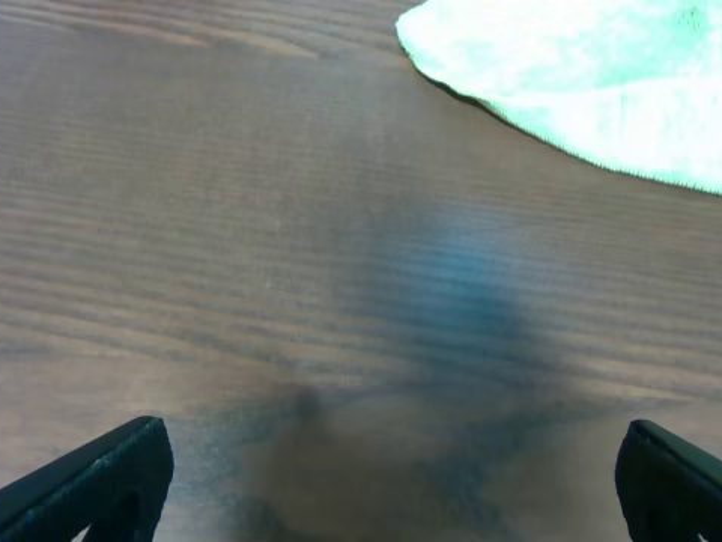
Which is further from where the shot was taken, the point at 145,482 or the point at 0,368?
the point at 0,368

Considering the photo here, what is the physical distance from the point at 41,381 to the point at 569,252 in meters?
0.220

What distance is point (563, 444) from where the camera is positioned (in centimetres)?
17.7

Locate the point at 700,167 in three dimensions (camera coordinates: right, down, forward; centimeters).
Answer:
(18.0, -5.5, 24.7)

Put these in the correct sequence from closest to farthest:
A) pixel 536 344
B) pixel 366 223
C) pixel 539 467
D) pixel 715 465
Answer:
pixel 715 465
pixel 539 467
pixel 536 344
pixel 366 223

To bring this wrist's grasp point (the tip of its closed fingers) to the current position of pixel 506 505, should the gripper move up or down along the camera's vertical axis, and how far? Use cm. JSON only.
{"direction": "down", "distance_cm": 4.8}

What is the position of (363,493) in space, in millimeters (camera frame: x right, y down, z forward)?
(1, 76, 168)

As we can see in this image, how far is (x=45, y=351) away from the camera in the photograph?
189 millimetres

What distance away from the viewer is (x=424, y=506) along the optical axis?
166 mm

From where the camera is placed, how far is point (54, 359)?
0.615 ft

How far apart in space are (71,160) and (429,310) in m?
0.179

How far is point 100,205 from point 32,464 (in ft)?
0.353

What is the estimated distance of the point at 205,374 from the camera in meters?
0.187

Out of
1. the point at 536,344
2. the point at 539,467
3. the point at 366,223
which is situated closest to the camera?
the point at 539,467

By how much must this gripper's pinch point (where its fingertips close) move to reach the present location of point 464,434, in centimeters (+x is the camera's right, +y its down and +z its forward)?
(3.3, 2.6, 8.3)

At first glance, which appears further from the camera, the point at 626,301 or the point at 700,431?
the point at 626,301

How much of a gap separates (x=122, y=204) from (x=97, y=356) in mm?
71

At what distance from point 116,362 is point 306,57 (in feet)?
0.614

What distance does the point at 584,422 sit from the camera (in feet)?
0.596

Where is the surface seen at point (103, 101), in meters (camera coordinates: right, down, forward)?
(-0.130, -0.085, 0.253)

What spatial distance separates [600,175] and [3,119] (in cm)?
29.6

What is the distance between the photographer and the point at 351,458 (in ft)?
0.568

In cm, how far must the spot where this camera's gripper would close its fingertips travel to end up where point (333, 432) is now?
8.7

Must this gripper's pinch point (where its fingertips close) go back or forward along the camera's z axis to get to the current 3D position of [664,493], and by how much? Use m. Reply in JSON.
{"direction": "back", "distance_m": 0.018}

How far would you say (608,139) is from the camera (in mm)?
255

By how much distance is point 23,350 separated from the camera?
0.619 ft

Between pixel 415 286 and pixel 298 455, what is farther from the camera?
pixel 415 286
